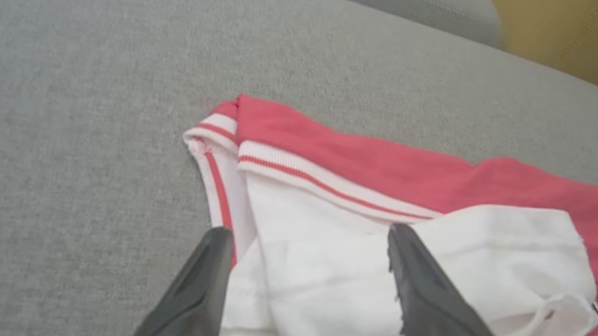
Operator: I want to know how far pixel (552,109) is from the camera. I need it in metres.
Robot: Approximately 0.331 metres.
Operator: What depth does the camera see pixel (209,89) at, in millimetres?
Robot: Roughly 204 millimetres from the viewpoint.
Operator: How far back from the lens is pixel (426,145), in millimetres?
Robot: It's about 231 millimetres away.
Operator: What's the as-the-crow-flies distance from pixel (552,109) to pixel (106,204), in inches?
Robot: Roughly 13.5 inches.
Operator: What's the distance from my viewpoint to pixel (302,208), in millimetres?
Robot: Looks like 153 millimetres.
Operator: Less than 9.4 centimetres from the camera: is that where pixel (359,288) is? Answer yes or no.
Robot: No.
